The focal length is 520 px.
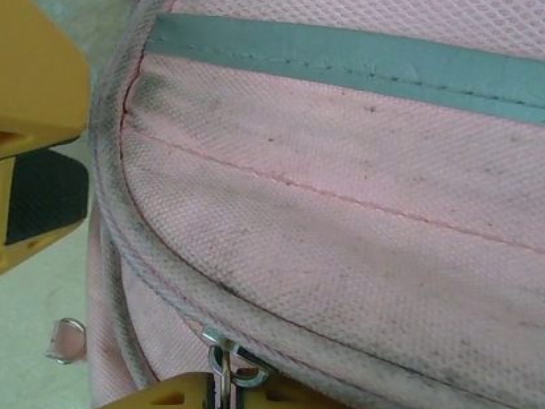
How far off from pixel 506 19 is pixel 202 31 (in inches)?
2.30

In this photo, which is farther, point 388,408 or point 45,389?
point 45,389

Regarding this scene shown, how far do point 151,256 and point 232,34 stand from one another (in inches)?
1.98

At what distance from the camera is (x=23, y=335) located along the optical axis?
0.214 meters

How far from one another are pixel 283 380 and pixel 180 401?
0.017 meters

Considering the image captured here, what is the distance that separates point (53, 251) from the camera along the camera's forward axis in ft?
0.718

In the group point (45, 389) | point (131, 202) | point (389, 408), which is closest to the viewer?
point (389, 408)

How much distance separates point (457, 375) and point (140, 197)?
0.061 meters

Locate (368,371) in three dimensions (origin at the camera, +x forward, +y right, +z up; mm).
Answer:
(72, 13, -23)

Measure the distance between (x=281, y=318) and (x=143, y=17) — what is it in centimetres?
7.6

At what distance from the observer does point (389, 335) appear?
0.076 meters

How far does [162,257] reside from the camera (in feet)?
0.290

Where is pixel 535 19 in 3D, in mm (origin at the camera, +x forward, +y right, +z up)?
(91, 44, 31)

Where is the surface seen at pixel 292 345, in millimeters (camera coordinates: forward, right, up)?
(76, 3, -21)

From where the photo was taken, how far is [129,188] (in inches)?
3.86

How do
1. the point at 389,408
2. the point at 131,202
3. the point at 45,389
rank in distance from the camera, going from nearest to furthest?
the point at 389,408 < the point at 131,202 < the point at 45,389

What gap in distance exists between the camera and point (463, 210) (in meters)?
0.088

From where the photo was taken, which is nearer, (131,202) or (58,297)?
(131,202)

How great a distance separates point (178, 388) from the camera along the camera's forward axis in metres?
0.081

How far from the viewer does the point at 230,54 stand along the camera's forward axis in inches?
4.24

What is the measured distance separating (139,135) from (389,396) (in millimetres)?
68

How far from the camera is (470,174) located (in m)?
0.090

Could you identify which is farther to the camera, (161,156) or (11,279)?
(11,279)
